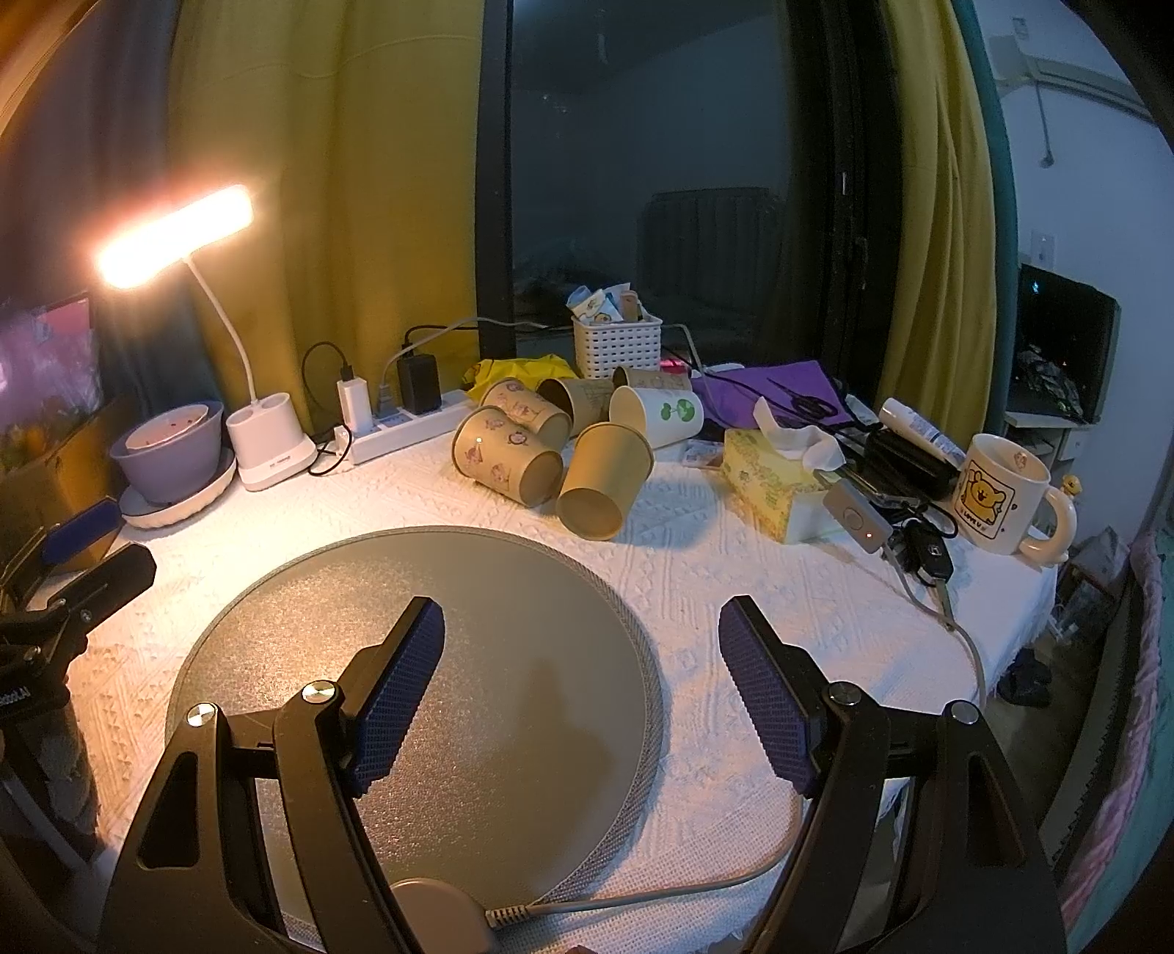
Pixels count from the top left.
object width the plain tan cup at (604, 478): 0.057 m.
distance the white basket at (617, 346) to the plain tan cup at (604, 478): 0.262 m.
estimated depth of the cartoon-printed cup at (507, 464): 0.369 m.
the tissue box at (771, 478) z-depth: 0.349 m.
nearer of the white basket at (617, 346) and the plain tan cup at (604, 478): The plain tan cup.
